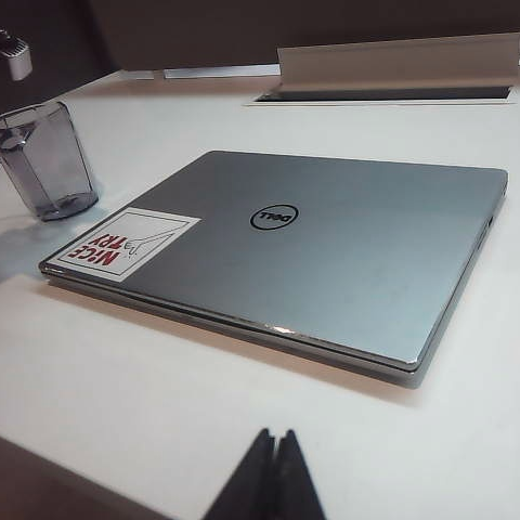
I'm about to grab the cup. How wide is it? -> Roughly 7.6 cm
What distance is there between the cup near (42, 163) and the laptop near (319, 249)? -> Roughly 32.1 cm
